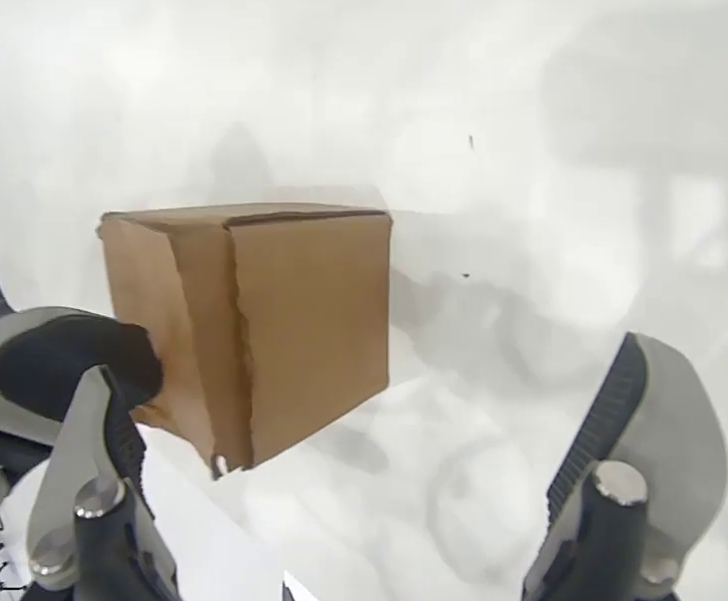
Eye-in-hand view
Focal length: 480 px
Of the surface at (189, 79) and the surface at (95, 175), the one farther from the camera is the surface at (95, 175).
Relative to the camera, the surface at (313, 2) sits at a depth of 0.196 m.
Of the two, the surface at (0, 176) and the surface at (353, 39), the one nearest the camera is the surface at (353, 39).
